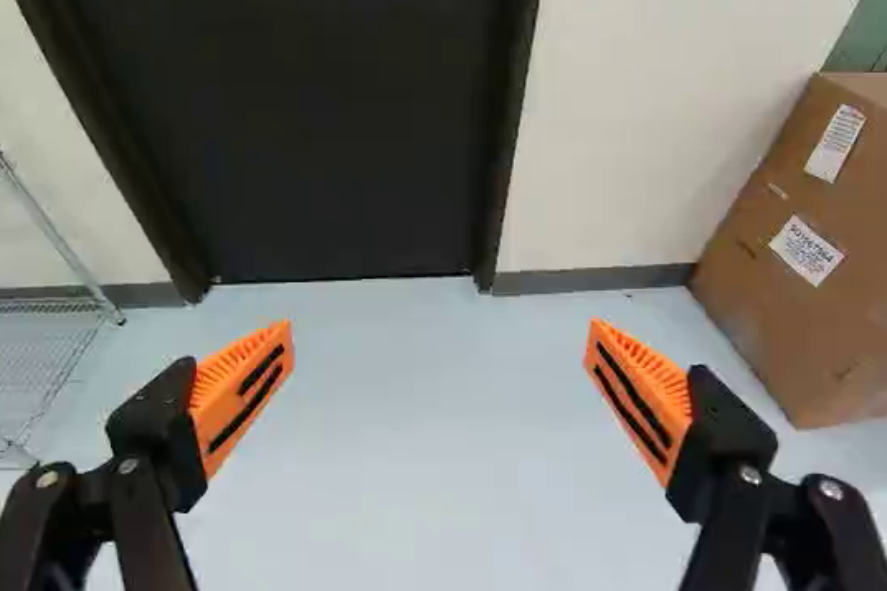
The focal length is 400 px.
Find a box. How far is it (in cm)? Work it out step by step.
Location: (820, 271)
Edges: (816, 76), (816, 426)
Size in pixels = 426 - 76 = 350 px
Real size ~ 80.5 cm
Depth = focal length * real size / size in pixels = 400 * 80.5 / 350 = 92.0 cm
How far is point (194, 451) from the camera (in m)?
0.116
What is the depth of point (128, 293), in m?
1.187
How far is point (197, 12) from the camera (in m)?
0.809
